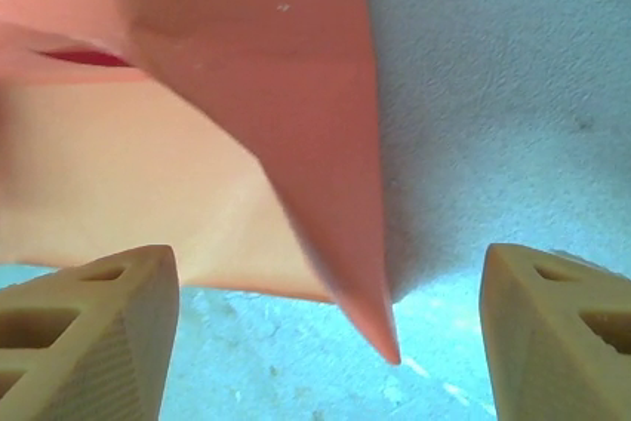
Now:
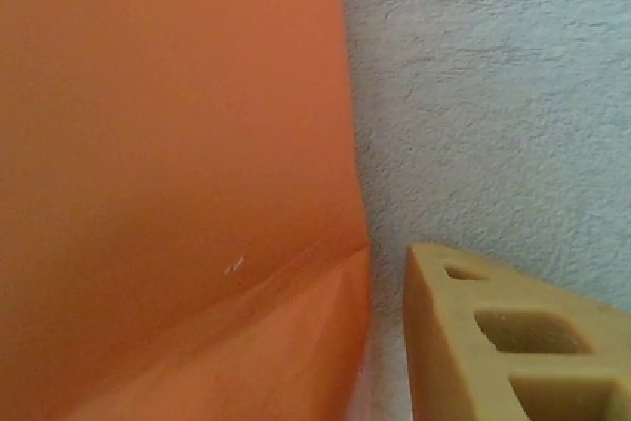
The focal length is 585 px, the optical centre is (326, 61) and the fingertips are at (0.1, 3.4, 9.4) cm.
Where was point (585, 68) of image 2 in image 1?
out of view
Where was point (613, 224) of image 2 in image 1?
[528, 44]
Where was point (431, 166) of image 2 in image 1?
[403, 21]
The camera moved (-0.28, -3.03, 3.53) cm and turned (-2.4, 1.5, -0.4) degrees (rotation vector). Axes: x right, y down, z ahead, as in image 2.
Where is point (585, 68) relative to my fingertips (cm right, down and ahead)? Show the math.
Match in image 1: out of view, so can't triangulate
Estimated depth ≈ 7.8 cm
Right of the camera = (x - centre x) * depth / focal length = (585 - 326) * 7.8 / 585 = 3.5 cm
Down from the camera = (y - centre y) * depth / focal length = (68 - 61) * 7.8 / 585 = 0.1 cm
Offset = (right, down, depth) - fingertips = (3.5, 0.1, 7.8) - (0.1, 3.4, 9.4) = (3.4, -3.3, -1.6) cm
Between the fingers? no
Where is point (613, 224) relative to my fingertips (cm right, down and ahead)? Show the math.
Match in image 1: (528, 44)
Lens distortion: small
Corrected for the turn = (528, 44) rotated by (2.4, -1.5, 0.4) degrees = (512, 21)
Parallax in y = 21 - 224 = -203 px
Pixels from centre = 21 - 61 = -40 px
Depth = (focal length * move down - pixels from centre * move ahead) / parallax = (585 * (-3.03) - (-40) * 3.53) / (-203) = (-1772.55 - (-141.2)) / (-203) = -1631.35 / (-203) = 8.0 cm
Right of the camera = (x - centre x) * depth / focal length = (613 - 326) * 8.0 / 585 = 3.9 cm
Down from the camera = (y - centre y) * depth / focal length = (224 - 61) * 8.0 / 585 = 2.2 cm
Offset = (right, down, depth) - fingertips = (3.9, 2.2, 8.0) - (0.1, 3.4, 9.4) = (3.8, -1.2, -1.4) cm
Between the fingers? maybe
